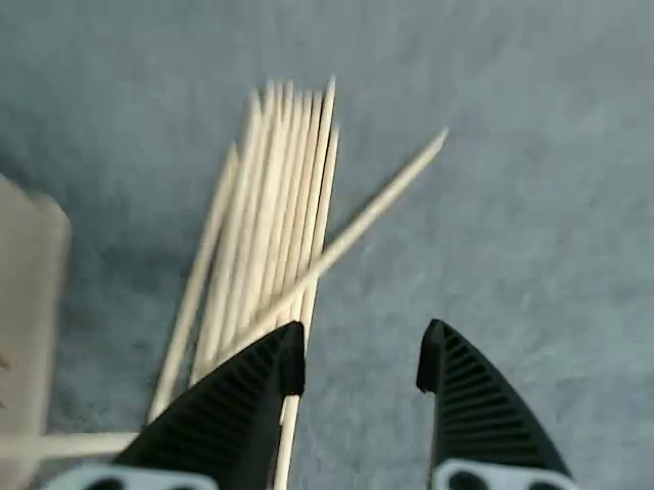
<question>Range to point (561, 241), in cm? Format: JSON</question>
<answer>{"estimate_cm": 27.1}</answer>
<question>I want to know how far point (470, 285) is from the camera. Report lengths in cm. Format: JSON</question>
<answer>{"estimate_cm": 25.6}</answer>
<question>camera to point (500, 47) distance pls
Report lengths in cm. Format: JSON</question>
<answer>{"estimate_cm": 31.2}</answer>
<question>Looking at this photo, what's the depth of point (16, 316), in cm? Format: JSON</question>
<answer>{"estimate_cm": 22.1}</answer>
